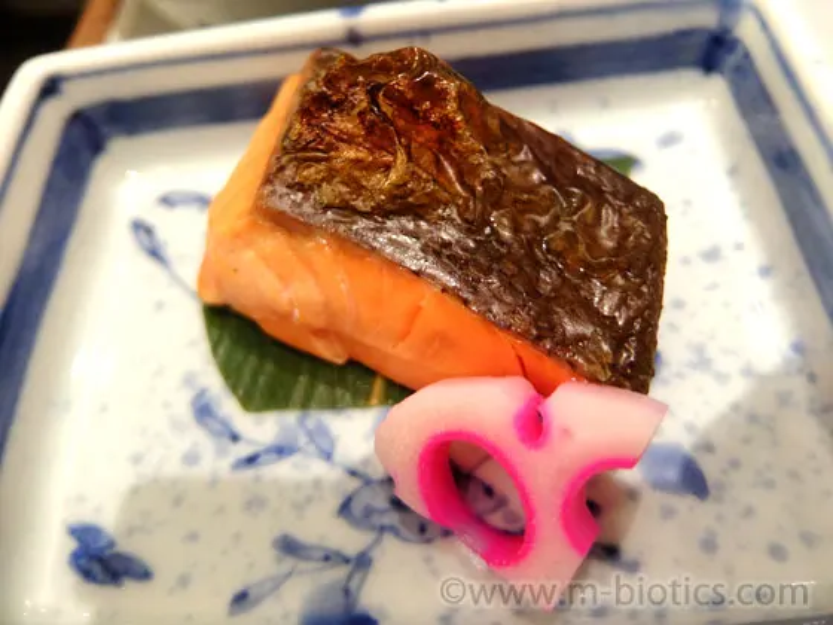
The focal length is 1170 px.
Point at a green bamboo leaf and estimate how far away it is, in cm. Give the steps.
Pixel: (287, 371)
Edge pixels: (208, 343), (396, 402)
Size in the image = √((396 - 208)² + (402 - 343)²) = 197 px
True size ≈ 3.5 cm
Depth = focal length · true size / size in the image = 1170 · 3.5 / 197 = 20.8 cm
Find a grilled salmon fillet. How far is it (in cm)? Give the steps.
Pixel: (435, 235)
Edge pixels: (229, 177), (658, 302)
Size in the image = √((658 - 229)² + (302 - 177)²) = 447 px
True size ≈ 7.4 cm
Depth = focal length · true size / size in the image = 1170 · 7.4 / 447 = 19.4 cm
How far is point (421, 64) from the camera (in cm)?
19.9
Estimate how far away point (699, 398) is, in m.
0.203
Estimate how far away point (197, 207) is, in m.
0.237
